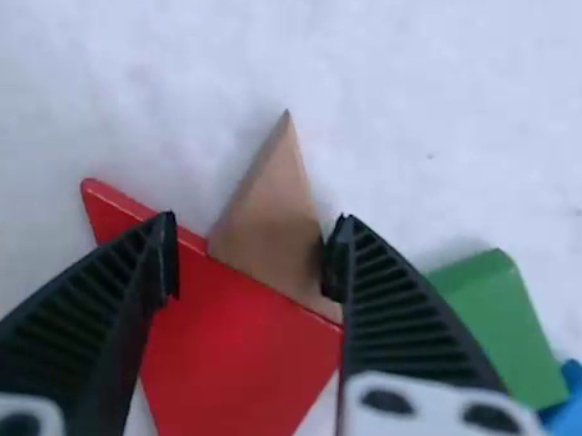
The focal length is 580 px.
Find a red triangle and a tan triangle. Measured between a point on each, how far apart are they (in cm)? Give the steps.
Red triangle: at (239, 344), depth ≈ 13.2 cm
Tan triangle: at (271, 203), depth ≈ 12.2 cm
Gap across the image ≈ 3.4 cm
Depth gap = 13.2 - 12.2 = 1.0 cm
Distance = sqrt(gap across the image^2 + depth gap^2) = sqrt(3.4^2 + 1.0^2) = 3.5 cm
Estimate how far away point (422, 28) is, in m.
0.115
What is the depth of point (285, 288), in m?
0.127
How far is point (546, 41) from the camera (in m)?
0.114
